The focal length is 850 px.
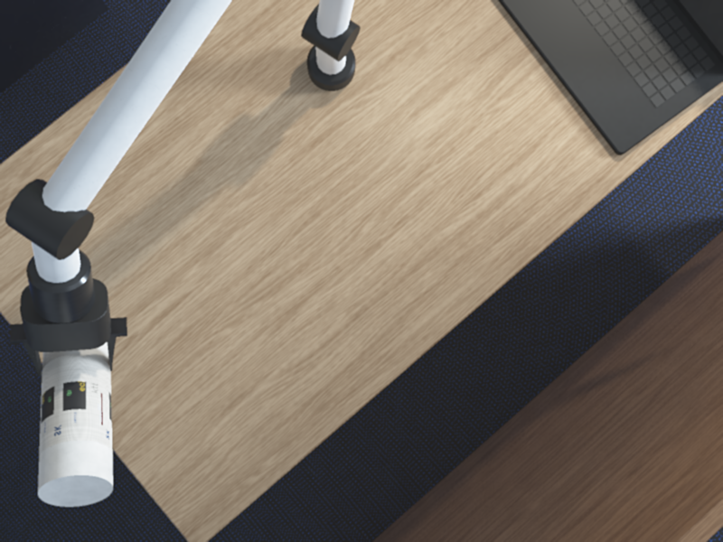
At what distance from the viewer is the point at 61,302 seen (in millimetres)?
849

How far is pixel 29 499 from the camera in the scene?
1.950 metres

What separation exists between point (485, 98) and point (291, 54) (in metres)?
0.293

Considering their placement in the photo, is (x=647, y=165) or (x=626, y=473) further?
(x=647, y=165)

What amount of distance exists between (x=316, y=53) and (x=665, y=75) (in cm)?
51.4

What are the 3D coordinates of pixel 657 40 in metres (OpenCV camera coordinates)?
(0.437, -0.341, 1.262)

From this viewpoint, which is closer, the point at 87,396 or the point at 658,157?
the point at 87,396

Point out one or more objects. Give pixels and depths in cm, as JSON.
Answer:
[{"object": "bottle", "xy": [75, 428], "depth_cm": 91.6}]

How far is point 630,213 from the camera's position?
206.3 centimetres

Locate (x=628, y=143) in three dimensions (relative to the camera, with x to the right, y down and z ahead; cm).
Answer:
(38.9, -18.6, 124.4)

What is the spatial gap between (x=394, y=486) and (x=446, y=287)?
88.9cm

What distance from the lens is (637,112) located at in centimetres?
125.0

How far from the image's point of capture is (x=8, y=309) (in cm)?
120.5

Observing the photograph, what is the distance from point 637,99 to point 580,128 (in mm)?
92

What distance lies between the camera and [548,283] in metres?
2.039

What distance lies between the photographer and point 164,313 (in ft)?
3.971

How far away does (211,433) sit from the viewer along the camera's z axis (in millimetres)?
1194

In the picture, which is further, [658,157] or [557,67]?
[658,157]
